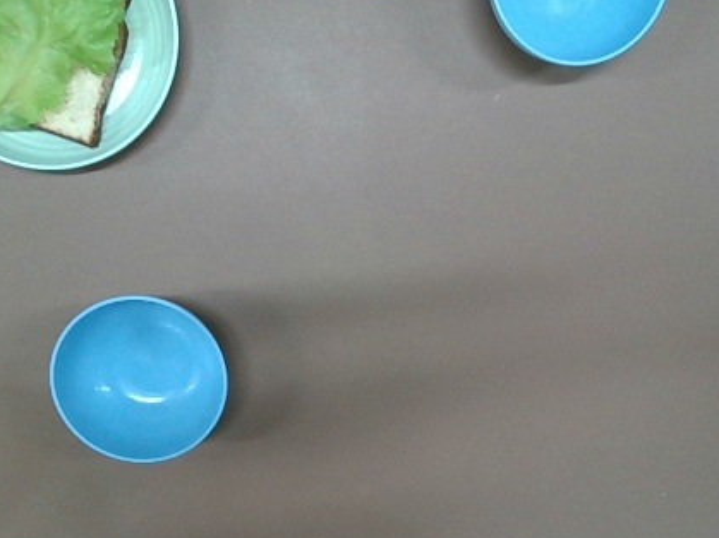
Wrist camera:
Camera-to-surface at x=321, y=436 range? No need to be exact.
573 millimeters
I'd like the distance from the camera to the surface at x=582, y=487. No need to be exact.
602 millimeters
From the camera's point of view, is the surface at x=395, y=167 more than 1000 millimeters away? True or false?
false
